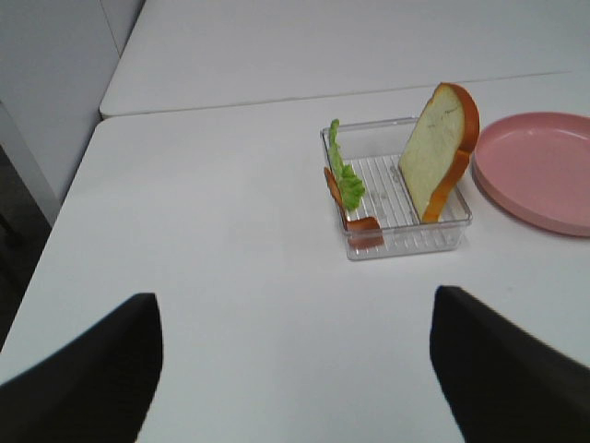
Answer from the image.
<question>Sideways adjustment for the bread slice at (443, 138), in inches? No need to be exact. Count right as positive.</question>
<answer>7</answer>
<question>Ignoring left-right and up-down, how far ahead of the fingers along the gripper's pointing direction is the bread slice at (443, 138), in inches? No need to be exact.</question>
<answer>15</answer>
